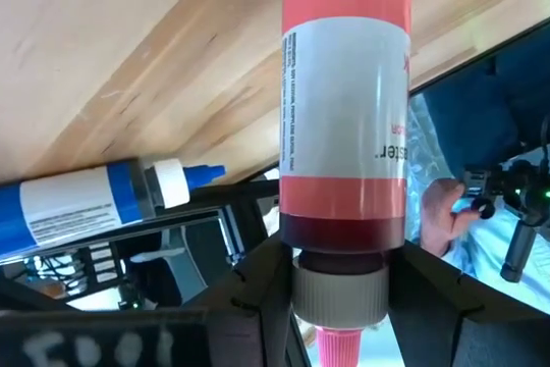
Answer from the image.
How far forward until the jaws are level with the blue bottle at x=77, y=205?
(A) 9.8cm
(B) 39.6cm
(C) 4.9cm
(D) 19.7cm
(C)
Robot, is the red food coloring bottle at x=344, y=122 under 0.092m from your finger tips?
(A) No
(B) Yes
(B)
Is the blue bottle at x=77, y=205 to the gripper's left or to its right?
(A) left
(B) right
(A)
